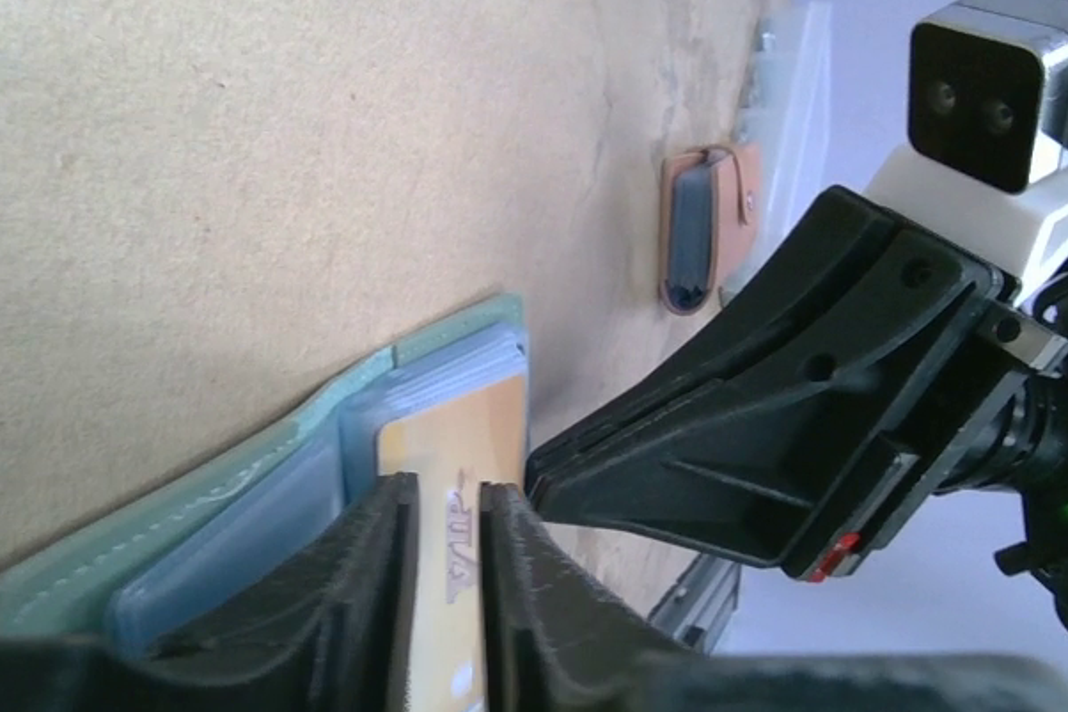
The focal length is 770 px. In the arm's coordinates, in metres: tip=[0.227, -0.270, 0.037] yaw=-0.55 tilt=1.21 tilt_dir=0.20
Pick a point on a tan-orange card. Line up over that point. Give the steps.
Tan-orange card: at (456, 443)
Spot straight below the gripper: (347, 475)
Offset right in the picture ≈ 0.027 m
Offset up in the picture ≈ 0.001 m
Picture right, in the arm's axes = (cos(yaw), sin(yaw)) = (cos(-0.55), sin(-0.55)) = (0.853, -0.523)
Picture up, in the arm's axes = (-sin(yaw), cos(yaw)) = (0.523, 0.853)
Move = offset right × picture right + offset up × picture up = 0.027 × (0.853, -0.523) + 0.001 × (0.523, 0.853) = (0.024, -0.013) m
New position = tip + move = (0.227, -0.270) + (0.024, -0.013) = (0.251, -0.283) m
Length of the move = √(0.024² + (-0.013)²) = 0.027 m
Lined up before moving (within 0.02 m)? 0.027 ≥ 0.02, so no
